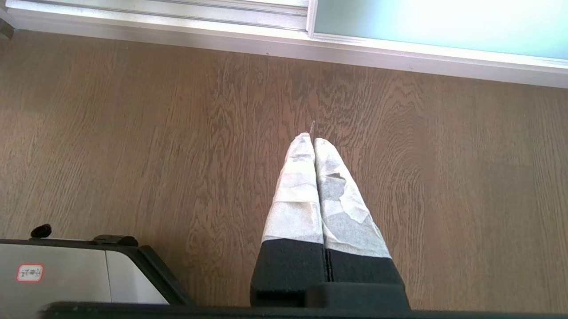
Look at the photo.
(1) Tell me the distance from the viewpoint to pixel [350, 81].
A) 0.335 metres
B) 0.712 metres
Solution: B
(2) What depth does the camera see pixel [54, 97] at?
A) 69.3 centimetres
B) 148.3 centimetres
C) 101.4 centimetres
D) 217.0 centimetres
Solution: A
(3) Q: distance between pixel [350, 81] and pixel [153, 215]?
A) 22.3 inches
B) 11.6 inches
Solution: A
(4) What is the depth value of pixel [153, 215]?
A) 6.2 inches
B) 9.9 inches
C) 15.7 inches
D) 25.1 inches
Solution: D
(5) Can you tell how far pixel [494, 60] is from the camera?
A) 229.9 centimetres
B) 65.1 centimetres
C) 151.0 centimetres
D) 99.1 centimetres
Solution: B
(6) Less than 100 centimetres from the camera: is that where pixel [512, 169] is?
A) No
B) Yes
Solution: B
